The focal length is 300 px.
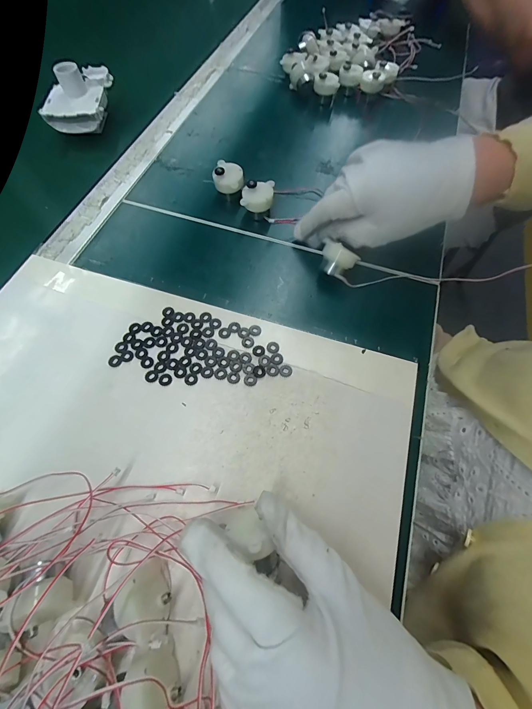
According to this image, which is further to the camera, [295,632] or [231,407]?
[231,407]

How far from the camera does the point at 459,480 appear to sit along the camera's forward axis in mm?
251

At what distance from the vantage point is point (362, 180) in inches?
9.65

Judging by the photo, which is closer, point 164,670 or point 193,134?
point 164,670

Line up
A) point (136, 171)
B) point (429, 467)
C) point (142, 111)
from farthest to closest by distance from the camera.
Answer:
point (142, 111) > point (136, 171) > point (429, 467)

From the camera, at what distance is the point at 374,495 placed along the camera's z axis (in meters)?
0.213

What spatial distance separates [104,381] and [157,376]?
43 millimetres

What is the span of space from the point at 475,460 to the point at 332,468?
0.121 metres

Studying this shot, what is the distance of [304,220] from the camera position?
289 millimetres

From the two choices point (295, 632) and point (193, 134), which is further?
point (193, 134)

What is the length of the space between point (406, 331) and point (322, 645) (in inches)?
9.07

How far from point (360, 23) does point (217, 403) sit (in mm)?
616

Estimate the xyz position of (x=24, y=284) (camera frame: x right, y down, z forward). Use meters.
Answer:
(-0.224, -0.065, 0.279)

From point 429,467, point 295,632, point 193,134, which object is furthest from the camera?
point 193,134

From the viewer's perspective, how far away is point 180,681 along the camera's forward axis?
0.547 ft

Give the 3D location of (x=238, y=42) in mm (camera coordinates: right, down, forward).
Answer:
(-44, -499, 481)

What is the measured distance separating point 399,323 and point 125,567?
27.8 centimetres

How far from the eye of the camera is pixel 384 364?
258mm

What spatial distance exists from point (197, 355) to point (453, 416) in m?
0.236

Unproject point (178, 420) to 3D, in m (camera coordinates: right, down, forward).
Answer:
(-0.068, 0.051, 0.233)

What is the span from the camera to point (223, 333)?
0.871 feet

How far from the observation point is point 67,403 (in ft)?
0.776

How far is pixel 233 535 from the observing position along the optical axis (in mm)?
177
